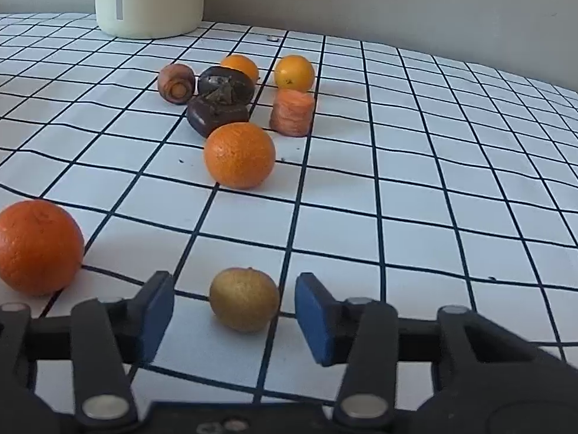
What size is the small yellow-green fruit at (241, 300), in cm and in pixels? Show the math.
Actual span ≈ 2.8 cm
Endpoints: (208, 300), (279, 300)
Apparent span = 279 − 208 = 71 px
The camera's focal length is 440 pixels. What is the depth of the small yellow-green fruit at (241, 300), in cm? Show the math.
Depth = focal length × actual span ÷ apparent span = 440 × 2.8 ÷ 71 = 17.4 cm
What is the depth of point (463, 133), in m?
0.336
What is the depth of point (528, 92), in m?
0.447
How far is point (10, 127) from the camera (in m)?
0.303
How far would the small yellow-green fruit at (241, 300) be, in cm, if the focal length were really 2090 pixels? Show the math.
Depth = focal length × actual span ÷ apparent span = 2090 × 2.8 ÷ 71 = 82.4 cm
